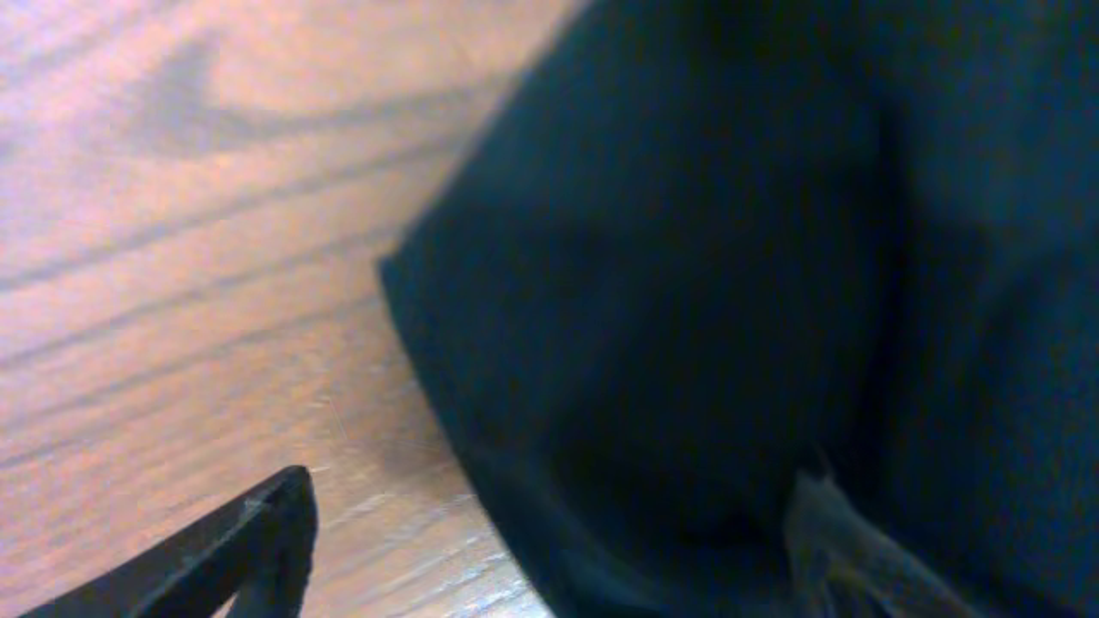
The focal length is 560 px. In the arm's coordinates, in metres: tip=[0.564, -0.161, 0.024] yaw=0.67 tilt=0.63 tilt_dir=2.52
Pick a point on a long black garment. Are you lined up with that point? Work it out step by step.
Long black garment: pixel (746, 263)
Going straight down, the gripper lands at: (571, 485)
Offset right in the image ≈ 0.039 m
Offset up in the image ≈ 0.049 m
Image right, in the arm's axes = (cos(yaw), sin(yaw)) = (cos(0.67), sin(0.67)) = (0.784, 0.621)
Image up, in the arm's axes = (-sin(yaw), cos(yaw)) = (-0.621, 0.784)
Move = offset right × image right + offset up × image up = 0.039 × (0.784, 0.621) + 0.049 × (-0.621, 0.784) = (0.000, 0.063) m
Target = tip + move = (0.564, -0.161) + (0.000, 0.063) = (0.564, -0.098) m
Length of the move = √(0.000² + 0.063²) = 0.063 m
Lined up (within 0.02 m)? 0.063 ≥ 0.02, so no
